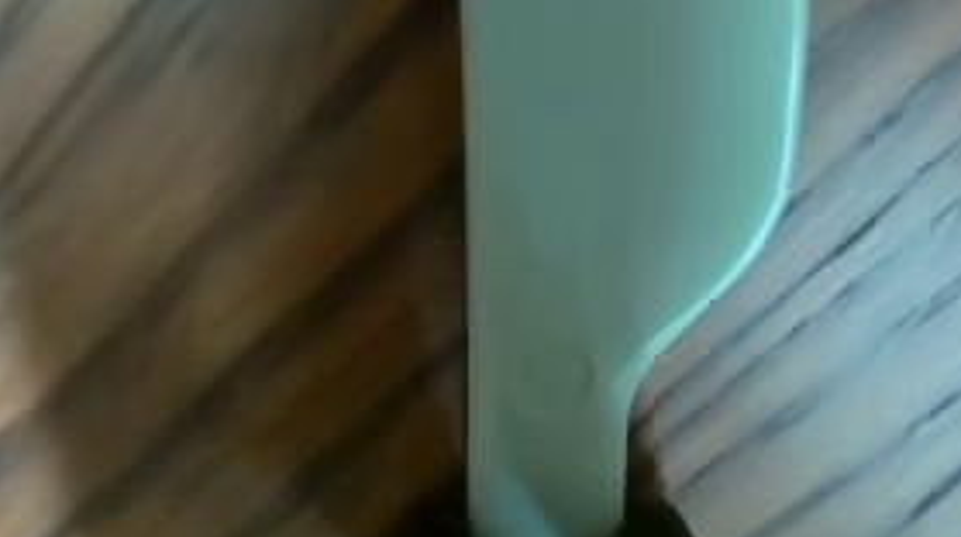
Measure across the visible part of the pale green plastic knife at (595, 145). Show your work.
Actual size ≈ 2.3 cm
Edge pixels: (467, 149), (798, 139)
Size in the image = √((798 − 467)² + (149 − 139)²) = 331 px
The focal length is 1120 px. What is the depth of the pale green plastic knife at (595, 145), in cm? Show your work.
Depth = focal length × actual size ÷ size in the image = 1120 × 2.3 ÷ 331 = 7.8 cm
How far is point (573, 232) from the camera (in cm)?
8.0
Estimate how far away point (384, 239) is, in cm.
8.2
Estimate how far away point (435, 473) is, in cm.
9.2
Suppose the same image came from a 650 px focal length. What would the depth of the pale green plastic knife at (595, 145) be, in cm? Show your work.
Depth = focal length × actual size ÷ size in the image = 650 × 2.3 ÷ 331 = 4.5 cm
